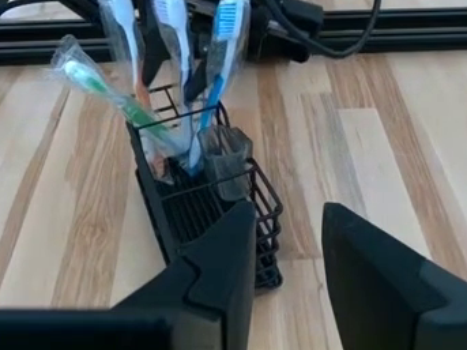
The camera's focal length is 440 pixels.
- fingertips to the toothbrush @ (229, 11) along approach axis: 23.8cm.
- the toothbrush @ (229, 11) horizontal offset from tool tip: Left by 2.4cm.
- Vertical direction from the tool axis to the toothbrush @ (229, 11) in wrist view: Up.
